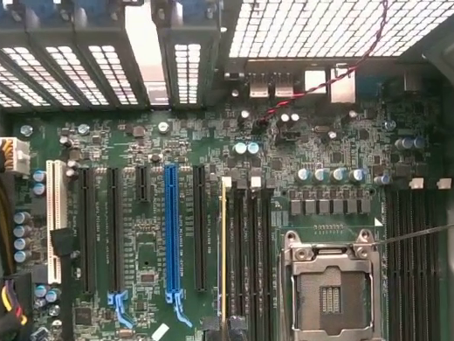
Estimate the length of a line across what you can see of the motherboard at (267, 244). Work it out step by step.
Physical size: about 30.4 cm
Opposite edges: (18, 250), (434, 240)
Size in the image = sqrt((434 - 18)^2 + (250 - 240)^2) = 416 px
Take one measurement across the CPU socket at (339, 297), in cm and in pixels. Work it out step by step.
Physical size: about 7.6 cm
Opposite edges: (281, 299), (380, 297)
Size in the image = sqrt((380 - 281)^2 + (299 - 297)^2) = 99 px
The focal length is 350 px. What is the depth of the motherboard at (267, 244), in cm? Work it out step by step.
Depth = focal length * physical size / size in the image = 350 * 30.4 / 416 = 25.6 cm
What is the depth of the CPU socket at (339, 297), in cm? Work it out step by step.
Depth = focal length * physical size / size in the image = 350 * 7.6 / 99 = 26.9 cm
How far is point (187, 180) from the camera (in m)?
0.253
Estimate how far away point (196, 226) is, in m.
0.244
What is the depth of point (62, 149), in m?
0.250
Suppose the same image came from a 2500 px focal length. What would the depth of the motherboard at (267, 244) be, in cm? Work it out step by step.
Depth = focal length * physical size / size in the image = 2500 * 30.4 / 416 = 182.7 cm
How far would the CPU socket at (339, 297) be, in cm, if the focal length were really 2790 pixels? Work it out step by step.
Depth = focal length * physical size / size in the image = 2790 * 7.6 / 99 = 214.2 cm
